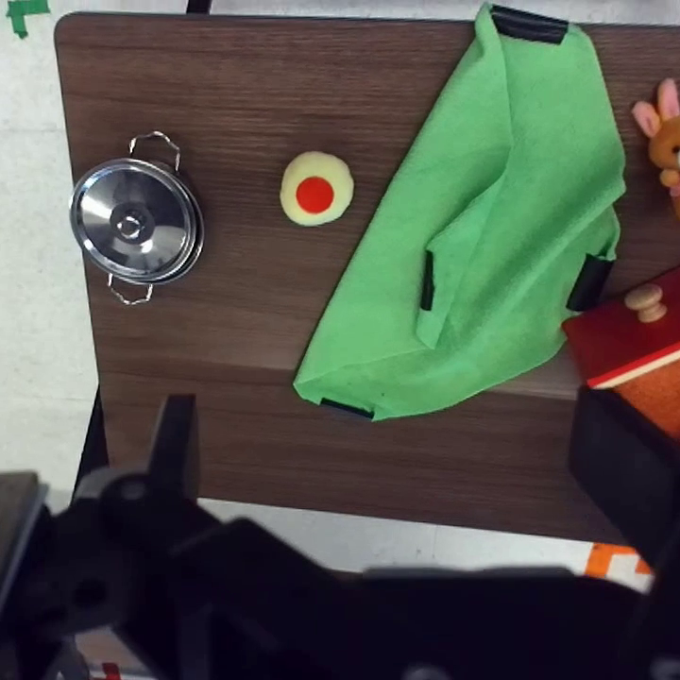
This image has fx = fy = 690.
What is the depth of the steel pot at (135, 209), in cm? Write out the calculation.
Physical size ≈ 10.4 cm
Opposite edges: (103, 163), (185, 273)
Size in the image = √((185 − 103)² + (273 − 163)²) = 137 px
Distance = focal length × physical size / size in the image = 690 × 10.4 / 137 = 52.4 cm
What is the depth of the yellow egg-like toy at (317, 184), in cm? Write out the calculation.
Physical size ≈ 5.4 cm
Opposite edges: (311, 226), (323, 153)
Size in the image = √((323 − 311)² + (226 − 153)²) = 74 px
Distance = focal length × physical size / size in the image = 690 × 5.4 / 74 = 50.4 cm
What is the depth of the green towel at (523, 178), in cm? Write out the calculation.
Physical size ≈ 32.2 cm
Opposite edges: (399, 416), (592, 47)
Size in the image = √((592 − 399)² + (416 − 47)²) = 416 px
Distance = focal length × physical size / size in the image = 690 × 32.2 / 416 = 53.4 cm
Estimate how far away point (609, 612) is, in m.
0.088
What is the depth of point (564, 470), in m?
0.635
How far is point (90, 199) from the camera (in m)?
0.538
